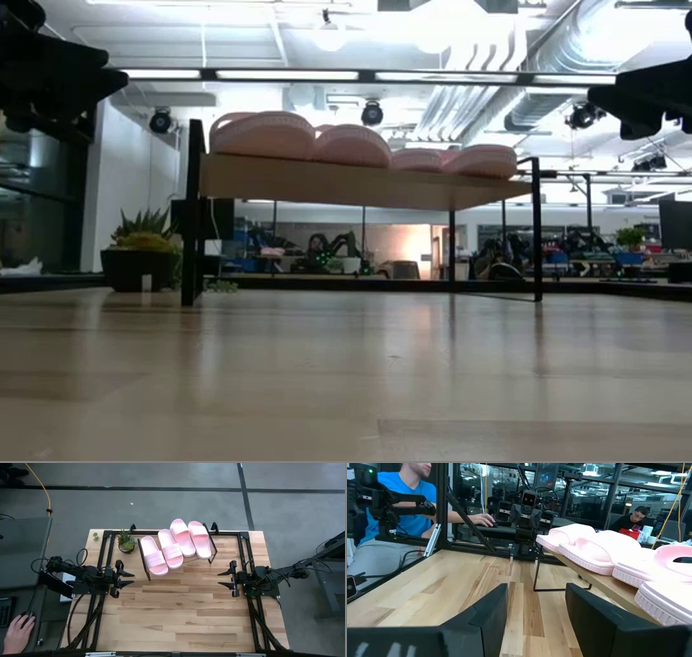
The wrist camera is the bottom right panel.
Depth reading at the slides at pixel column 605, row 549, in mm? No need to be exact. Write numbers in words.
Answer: Two hundred ninety-five millimetres
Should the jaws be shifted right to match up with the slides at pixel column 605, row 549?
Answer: Yes
